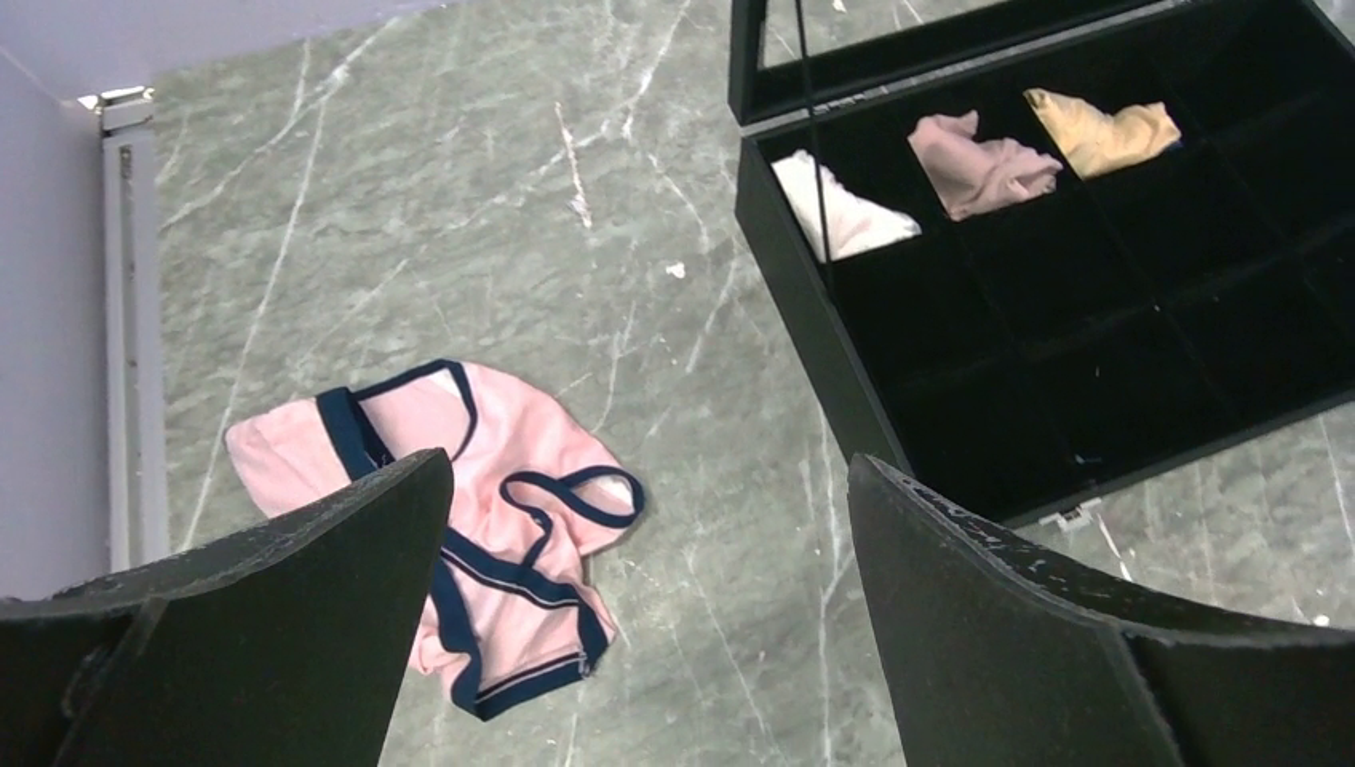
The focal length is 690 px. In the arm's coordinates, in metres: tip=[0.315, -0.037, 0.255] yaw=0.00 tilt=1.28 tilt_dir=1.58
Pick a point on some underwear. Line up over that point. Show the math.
Underwear: pixel (515, 635)
Where the gripper would land: (676, 592)
Gap right in the picture ≈ -0.080 m
Gap up in the picture ≈ -0.024 m
Picture right, in the arm's axes = (cos(yaw), sin(yaw)) = (cos(0.00), sin(0.00)) = (1.000, 0.000)
Picture up, in the arm's axes = (-sin(yaw), cos(yaw)) = (0.000, 1.000)
Move = gap right × picture right + gap up × picture up = -0.080 × (1.000, 0.000) + (-0.024) × (0.000, 1.000) = (-0.080, -0.024) m
Target = tip + move = (0.315, -0.037) + (-0.080, -0.024) = (0.235, -0.061) m
Length of the move = √((-0.080)² + (-0.024)²) = 0.084 m
Already lined up (within 0.02 m)? 0.084 ≥ 0.02, so no
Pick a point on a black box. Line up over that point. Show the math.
Black box: pixel (1103, 328)
Where the gripper would land: (676, 592)
Gap right in the picture ≈ 0.229 m
Gap up in the picture ≈ 0.132 m
Picture right, in the arm's axes = (cos(yaw), sin(yaw)) = (cos(0.00), sin(0.00)) = (1.000, 0.000)
Picture up, in the arm's axes = (-sin(yaw), cos(yaw)) = (0.000, 1.000)
Move = gap right × picture right + gap up × picture up = 0.229 × (1.000, 0.000) + 0.132 × (0.000, 1.000) = (0.229, 0.132) m
Target = tip + move = (0.315, -0.037) + (0.229, 0.132) = (0.544, 0.095) m
Length of the move = √(0.229² + 0.132²) = 0.264 m
Already lined up (within 0.02 m)? 0.264 ≥ 0.02, so no
